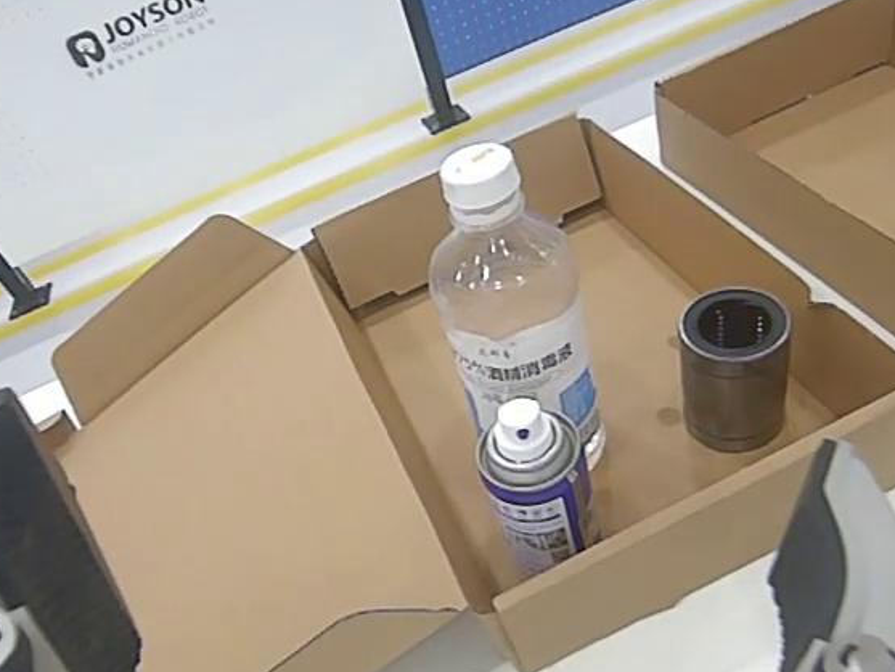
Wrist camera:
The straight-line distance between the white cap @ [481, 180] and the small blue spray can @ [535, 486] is 12.1 centimetres.
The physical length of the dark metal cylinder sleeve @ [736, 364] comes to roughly 8.3 centimetres.
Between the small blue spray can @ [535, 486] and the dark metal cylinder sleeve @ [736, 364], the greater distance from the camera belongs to the dark metal cylinder sleeve.
